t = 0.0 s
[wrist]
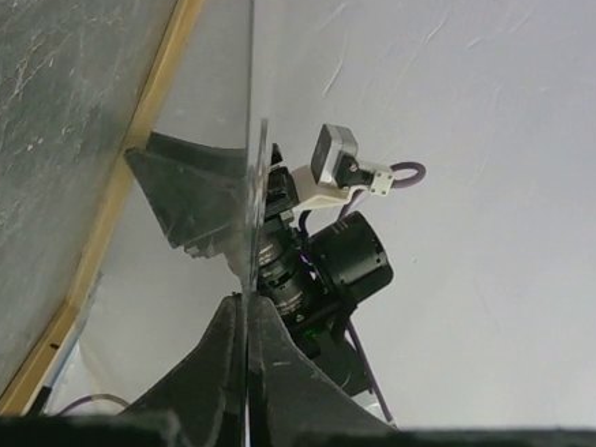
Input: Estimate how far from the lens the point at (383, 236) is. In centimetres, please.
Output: 76.2 cm
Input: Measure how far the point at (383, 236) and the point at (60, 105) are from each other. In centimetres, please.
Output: 58.0 cm
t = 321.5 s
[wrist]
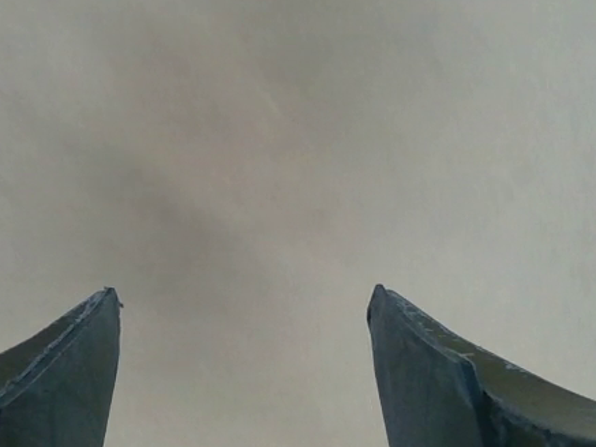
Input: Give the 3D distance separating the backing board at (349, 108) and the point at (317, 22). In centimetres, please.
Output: 4.2 cm
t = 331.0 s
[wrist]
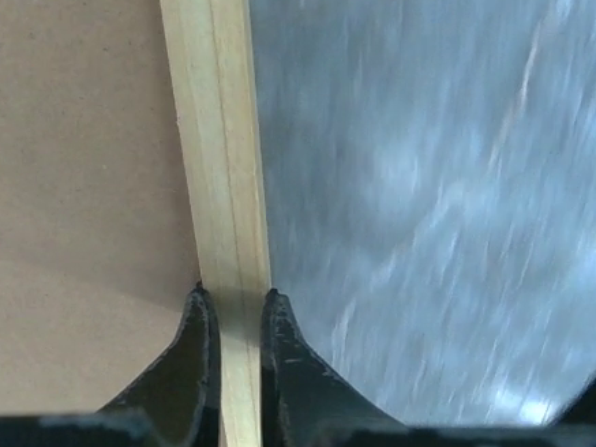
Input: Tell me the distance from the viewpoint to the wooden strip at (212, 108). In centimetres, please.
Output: 12.6 cm
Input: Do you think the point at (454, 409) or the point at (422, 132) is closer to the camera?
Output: the point at (422, 132)
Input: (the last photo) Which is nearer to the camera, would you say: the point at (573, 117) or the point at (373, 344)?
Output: the point at (573, 117)
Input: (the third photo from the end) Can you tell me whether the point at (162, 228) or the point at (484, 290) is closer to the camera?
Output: the point at (162, 228)
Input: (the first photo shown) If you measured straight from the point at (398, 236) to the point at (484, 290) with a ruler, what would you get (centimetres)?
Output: 14.5 cm
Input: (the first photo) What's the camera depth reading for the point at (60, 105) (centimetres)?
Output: 22.1 cm
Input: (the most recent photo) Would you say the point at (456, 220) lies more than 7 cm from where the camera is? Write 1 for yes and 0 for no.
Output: 1
